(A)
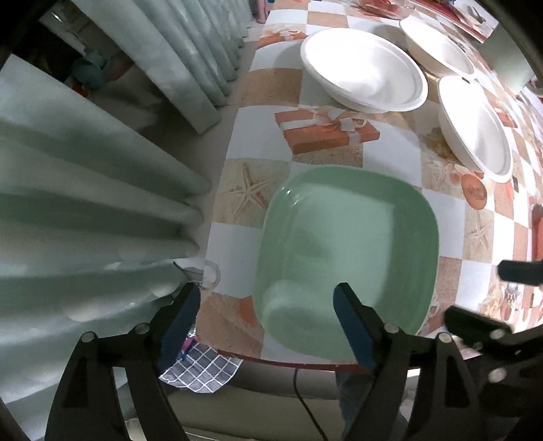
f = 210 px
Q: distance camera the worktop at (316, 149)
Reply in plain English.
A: The worktop at (316, 149) sits about 22.1 cm away.
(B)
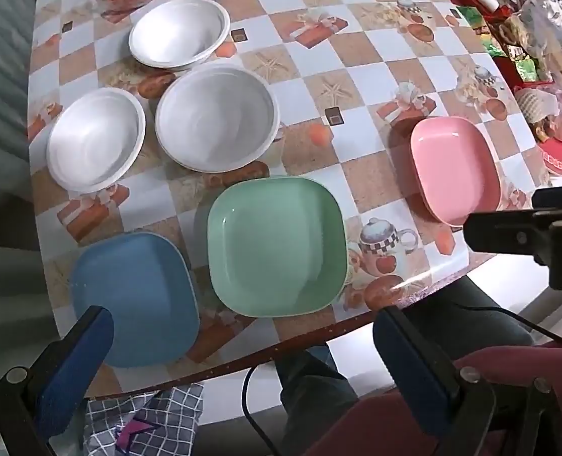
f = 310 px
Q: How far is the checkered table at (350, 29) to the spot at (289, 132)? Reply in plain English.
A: roughly 21.5 cm
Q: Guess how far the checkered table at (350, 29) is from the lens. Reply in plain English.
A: Somewhere near 39.2 cm.
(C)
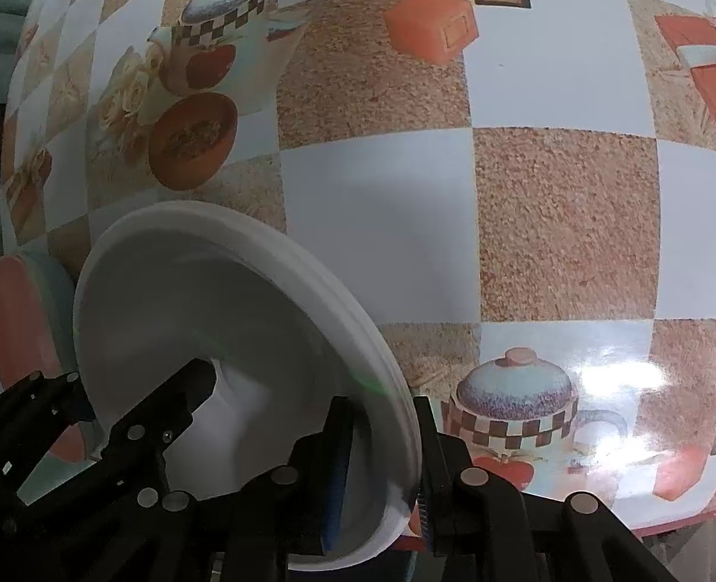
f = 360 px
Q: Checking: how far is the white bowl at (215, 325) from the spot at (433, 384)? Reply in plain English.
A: About 8.9 cm, straight-line.
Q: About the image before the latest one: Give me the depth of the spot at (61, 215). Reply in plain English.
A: The depth is 31.6 cm.
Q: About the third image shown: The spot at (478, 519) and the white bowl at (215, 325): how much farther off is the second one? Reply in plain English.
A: By about 7.4 cm.
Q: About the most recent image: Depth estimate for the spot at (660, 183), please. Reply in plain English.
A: About 8.3 cm.
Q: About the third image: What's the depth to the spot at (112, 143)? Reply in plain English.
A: I'd say 14.4 cm.
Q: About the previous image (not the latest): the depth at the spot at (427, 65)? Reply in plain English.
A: 39.7 cm.
